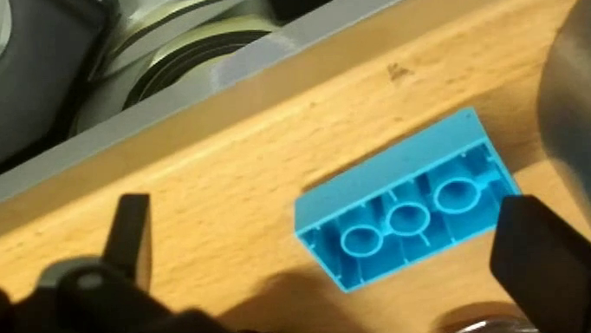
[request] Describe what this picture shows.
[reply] A blue toy brick lies on its side on a wooden surface between two dark gripper fingers, with a metallic edge and some round, coiled-looking items behind it.
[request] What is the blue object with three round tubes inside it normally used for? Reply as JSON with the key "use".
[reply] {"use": "building things by snapping it together with other toy bricks"}
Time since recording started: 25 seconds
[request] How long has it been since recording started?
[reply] It has been 25 seconds since recording started.
[request] Not the pixel distance, the real one: how far is the spot at 25,47 from the spot at pixel 69,300?
[reply] 28.0 centimetres
[request] Which is nearer in depth, the spot at pixel 586,256 or the spot at 25,47?
[reply] the spot at pixel 586,256
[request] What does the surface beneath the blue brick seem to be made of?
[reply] Light-coloured wood
[request] Looking at this photo, is the spot at pixel 143,77 or the spot at pixel 454,41 farther from where the picture was taken?
[reply] the spot at pixel 143,77
